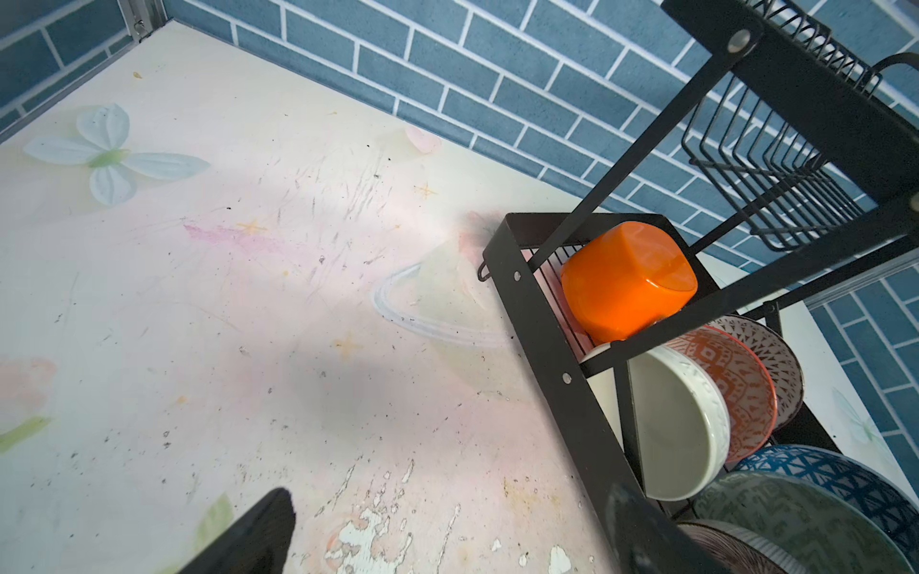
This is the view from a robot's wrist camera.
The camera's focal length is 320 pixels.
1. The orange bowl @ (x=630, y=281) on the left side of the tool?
no
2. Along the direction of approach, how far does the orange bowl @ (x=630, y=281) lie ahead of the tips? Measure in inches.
7.8 inches from the fingertips.
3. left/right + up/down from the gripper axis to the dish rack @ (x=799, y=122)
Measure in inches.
The gripper should go 6.1 inches right and 3.7 inches up.
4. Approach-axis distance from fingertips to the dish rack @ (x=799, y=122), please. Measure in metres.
0.097 metres forward.
